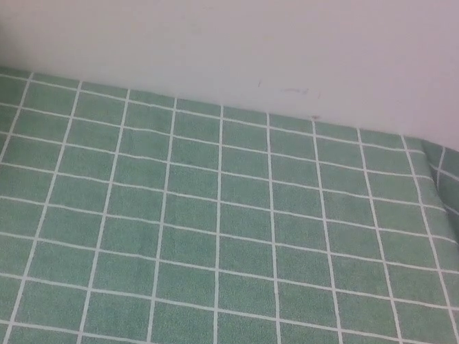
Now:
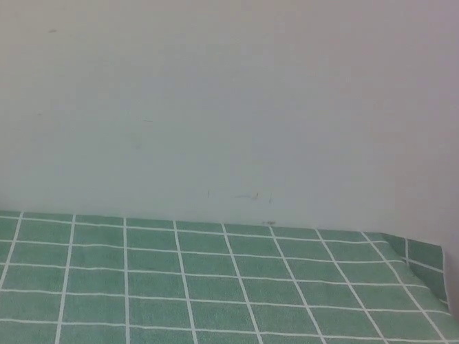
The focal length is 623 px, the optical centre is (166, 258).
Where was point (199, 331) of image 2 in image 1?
[223, 237]
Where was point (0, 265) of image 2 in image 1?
[58, 145]
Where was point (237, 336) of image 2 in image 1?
[255, 245]
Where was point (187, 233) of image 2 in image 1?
[232, 123]
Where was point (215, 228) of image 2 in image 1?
[260, 118]
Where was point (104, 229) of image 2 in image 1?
[155, 110]
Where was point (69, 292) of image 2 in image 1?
[115, 181]
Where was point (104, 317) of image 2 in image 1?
[143, 212]
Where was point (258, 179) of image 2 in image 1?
[310, 77]
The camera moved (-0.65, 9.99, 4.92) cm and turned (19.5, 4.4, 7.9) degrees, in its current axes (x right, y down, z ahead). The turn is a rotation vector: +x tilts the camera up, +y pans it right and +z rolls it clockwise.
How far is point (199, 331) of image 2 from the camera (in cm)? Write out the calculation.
Same point in image 1: (223, 237)
Lens distortion: small
Corrected for the turn = (223, 237) rotated by (-19.5, -4.4, -7.9) degrees = (188, 449)
Shift in y = 449 - 331 = 118 px
Pixels from centre = 449 - 258 = 191 px
Depth = (focal length * move down - pixels from centre * move ahead) / shift = (623 * 9.99 - 191 * 4.92) / 118 = (6223.77 - 939.72) / 118 = 5284.05 / 118 = 44.8 cm
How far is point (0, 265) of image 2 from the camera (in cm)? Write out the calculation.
Same point in image 1: (58, 145)
Lens distortion: small
Corrected for the turn = (58, 145) rotated by (-19.5, -4.4, -7.9) degrees = (8, 378)
Shift in y = 378 - 265 = 113 px
Pixels from centre = 378 - 258 = 120 px
Depth = (focal length * move down - pixels from centre * move ahead) / shift = (623 * 9.99 - 120 * 4.92) / 113 = (6223.77 - 590.4) / 113 = 5633.37 / 113 = 49.9 cm
